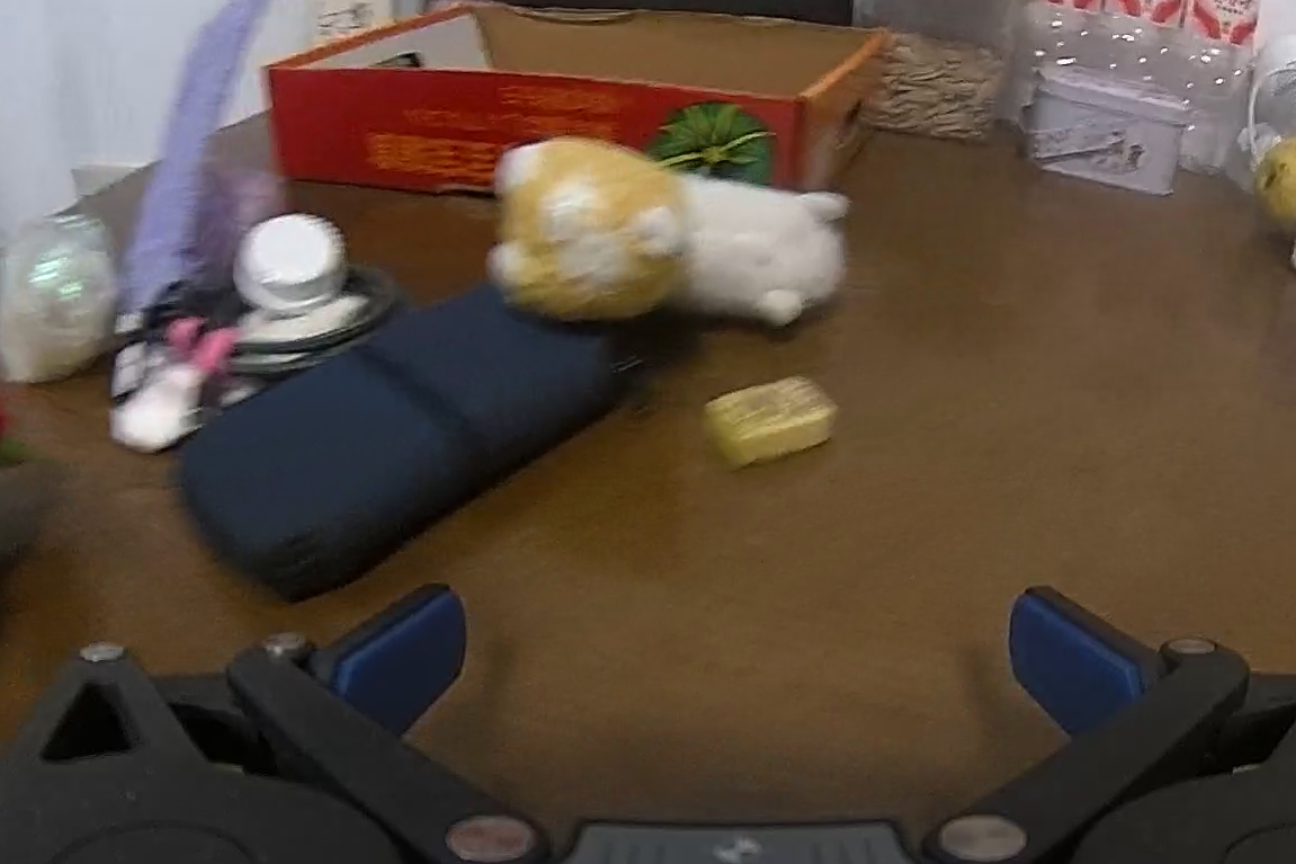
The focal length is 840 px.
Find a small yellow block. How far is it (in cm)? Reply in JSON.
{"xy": [774, 419], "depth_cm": 24.4}
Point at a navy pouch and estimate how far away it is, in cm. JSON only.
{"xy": [399, 439], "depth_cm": 20.5}
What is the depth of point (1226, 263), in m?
0.408
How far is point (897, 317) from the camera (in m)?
0.327
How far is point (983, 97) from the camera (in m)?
0.524
